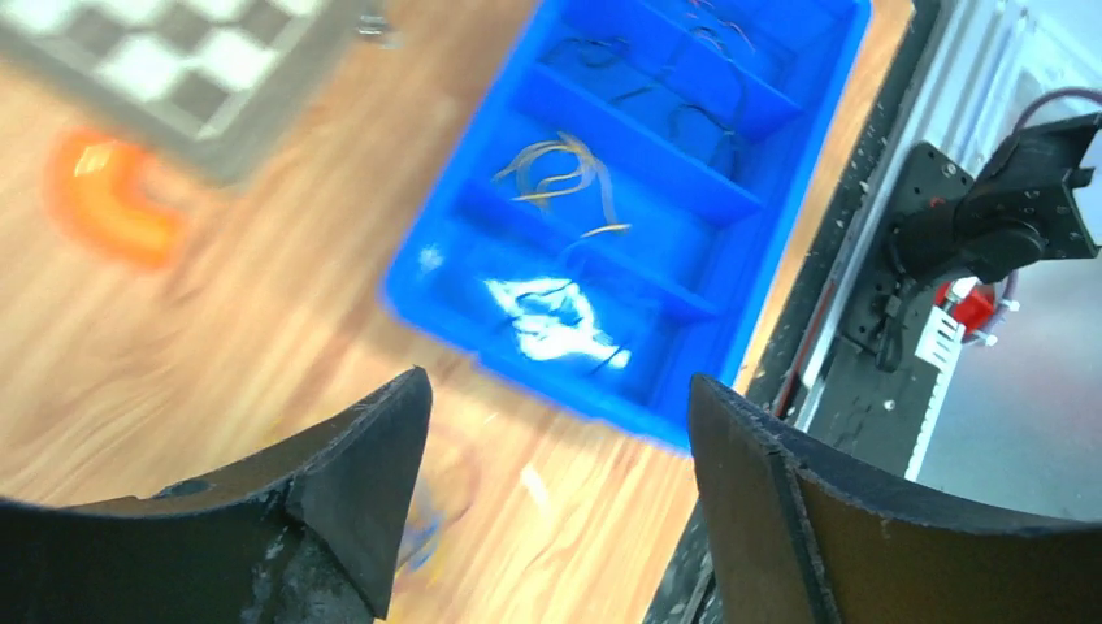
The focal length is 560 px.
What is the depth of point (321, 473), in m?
0.08
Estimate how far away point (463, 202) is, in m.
0.36
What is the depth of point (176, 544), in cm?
5.0
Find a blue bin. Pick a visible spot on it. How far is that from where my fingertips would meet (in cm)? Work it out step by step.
Where the fingertips would meet: at (555, 383), depth ≈ 14.9 cm
Blue bin: at (690, 85), depth ≈ 41.6 cm
Forward = object depth − fingertip depth = 41.6 − 14.9 = 26.7 cm
Right of the fingertips ≈ 9.8 cm
Down from the fingertips ≈ -19.0 cm
Distance = √(forward² + right² + down²) = √(26.7² + 9.8² + (-19.0)²) = 34.2 cm
